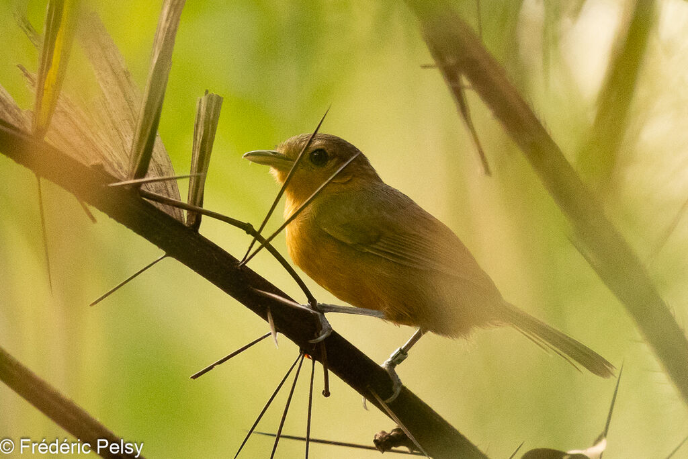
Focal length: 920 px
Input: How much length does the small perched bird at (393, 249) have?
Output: 14.0 cm
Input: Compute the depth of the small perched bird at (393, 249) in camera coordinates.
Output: 31.3 cm
